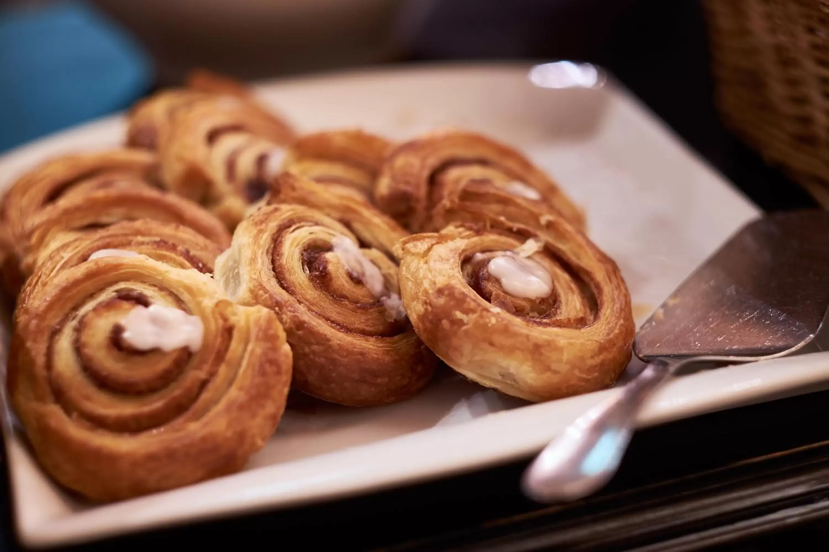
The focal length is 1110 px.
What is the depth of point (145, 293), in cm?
35.4
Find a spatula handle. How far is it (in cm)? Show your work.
Position in the image: (592, 443)
Edges: (537, 500), (671, 361)
Span in pixels = sqrt((671 - 537)^2 + (500 - 361)^2) = 193 px
Actual span: about 5.6 cm
Distance = focal length * actual span / span in pixels = 1110 * 5.6 / 193 = 32.2 cm
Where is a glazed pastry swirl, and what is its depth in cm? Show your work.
Position in the image: (142, 390)
Edges: (10, 366), (286, 393)
Span in pixels = sqrt((286 - 10)^2 + (393 - 366)^2) = 277 px
Actual span: about 8.4 cm
Distance = focal length * actual span / span in pixels = 1110 * 8.4 / 277 = 33.7 cm
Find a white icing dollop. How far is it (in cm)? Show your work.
Position in the image: (368, 275)
Edges: (335, 236), (403, 318)
Span in pixels = sqrt((403 - 335)^2 + (318 - 236)^2) = 107 px
Actual span: about 3.7 cm
Distance = focal length * actual span / span in pixels = 1110 * 3.7 / 107 = 38.4 cm
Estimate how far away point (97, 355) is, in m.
0.34
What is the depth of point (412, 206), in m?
0.43
